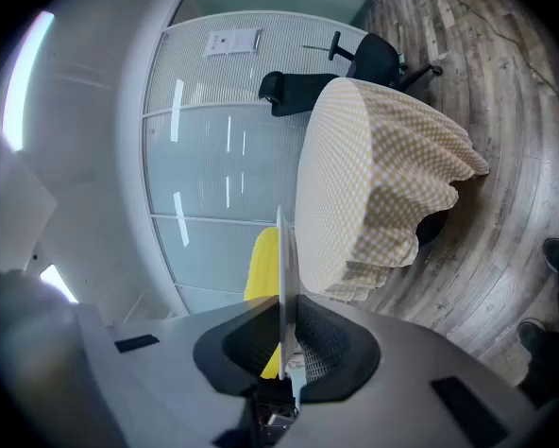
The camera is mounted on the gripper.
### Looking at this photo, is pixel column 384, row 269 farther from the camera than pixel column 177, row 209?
No

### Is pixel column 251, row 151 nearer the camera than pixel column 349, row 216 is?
No

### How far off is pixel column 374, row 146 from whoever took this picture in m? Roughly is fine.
0.20 m

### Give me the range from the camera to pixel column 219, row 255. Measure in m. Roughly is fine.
1.57 m

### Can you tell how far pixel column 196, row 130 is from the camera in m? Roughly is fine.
1.06 m

